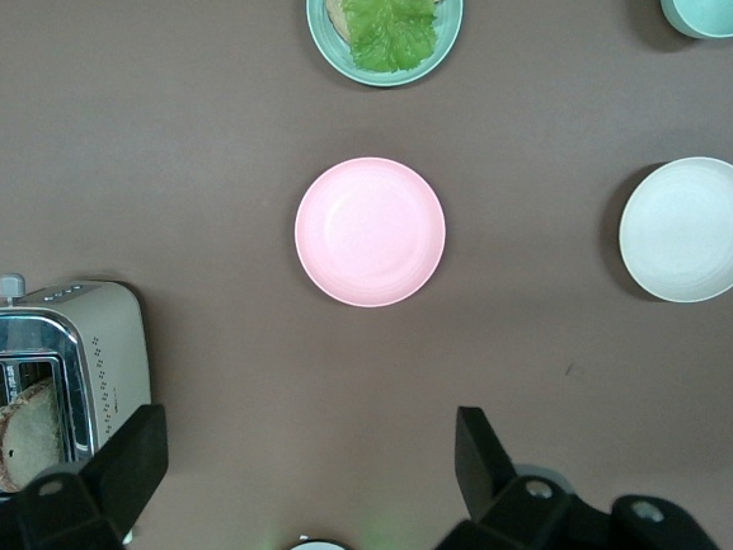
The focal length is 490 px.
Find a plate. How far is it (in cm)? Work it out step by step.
Position in the image: (370, 220)
Edges: (317, 179), (422, 284)
Size in pixels = sqrt((422 - 317)^2 + (284 - 179)^2) = 148 px
Actual size ≈ 20.0 cm
Depth = focal length * actual size / size in pixels = 490 * 20.0 / 148 = 66.2 cm
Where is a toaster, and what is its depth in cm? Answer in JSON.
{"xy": [74, 333], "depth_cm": 51.6}
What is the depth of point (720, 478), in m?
0.730
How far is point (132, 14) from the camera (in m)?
0.636
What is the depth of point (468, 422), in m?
0.138
